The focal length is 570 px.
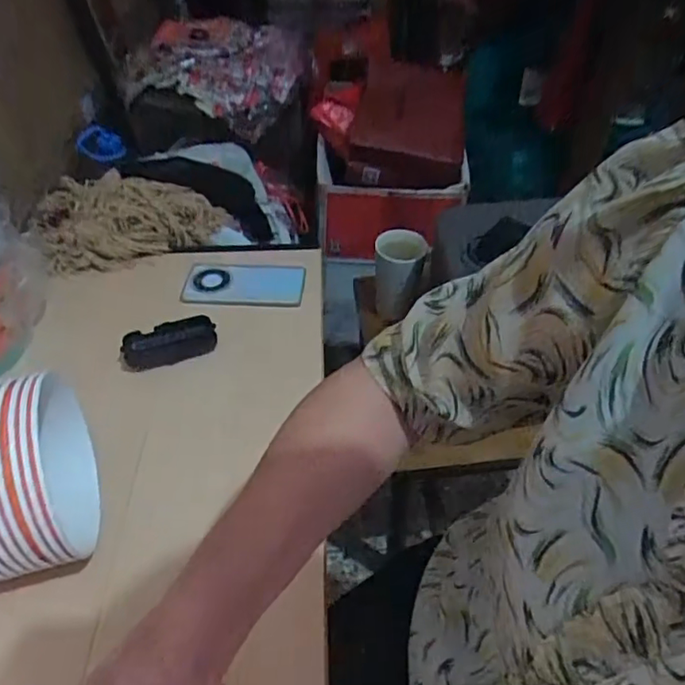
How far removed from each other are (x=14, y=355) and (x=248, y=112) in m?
0.988

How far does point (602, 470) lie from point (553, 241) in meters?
0.119

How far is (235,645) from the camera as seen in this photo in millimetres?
298

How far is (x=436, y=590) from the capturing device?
0.494 metres

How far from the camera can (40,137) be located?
133.9 cm

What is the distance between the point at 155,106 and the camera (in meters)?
1.368

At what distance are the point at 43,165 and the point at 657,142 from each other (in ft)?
4.625

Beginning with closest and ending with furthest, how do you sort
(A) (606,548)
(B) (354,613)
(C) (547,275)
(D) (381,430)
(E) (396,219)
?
(A) (606,548)
(C) (547,275)
(D) (381,430)
(B) (354,613)
(E) (396,219)

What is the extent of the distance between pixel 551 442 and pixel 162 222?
2.331ft

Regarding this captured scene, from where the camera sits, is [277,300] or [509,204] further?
[509,204]

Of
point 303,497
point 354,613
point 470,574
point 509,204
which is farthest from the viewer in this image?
point 509,204

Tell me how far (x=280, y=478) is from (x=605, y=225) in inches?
8.81

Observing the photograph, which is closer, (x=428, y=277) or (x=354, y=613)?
(x=354, y=613)

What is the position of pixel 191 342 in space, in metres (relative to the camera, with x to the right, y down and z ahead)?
(-0.187, 0.000, 0.712)

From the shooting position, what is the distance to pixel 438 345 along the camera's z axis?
0.364 meters

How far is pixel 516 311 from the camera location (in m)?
0.328

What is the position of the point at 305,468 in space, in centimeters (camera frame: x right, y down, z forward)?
(-2.3, 7.8, 35.6)

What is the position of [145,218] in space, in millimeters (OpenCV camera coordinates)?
(-289, -182, 845)

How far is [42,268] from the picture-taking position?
76.3 cm

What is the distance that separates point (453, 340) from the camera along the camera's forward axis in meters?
0.360

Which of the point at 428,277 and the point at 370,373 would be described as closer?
the point at 370,373

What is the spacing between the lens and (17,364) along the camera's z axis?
0.690 m

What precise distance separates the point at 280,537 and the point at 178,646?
0.086 meters
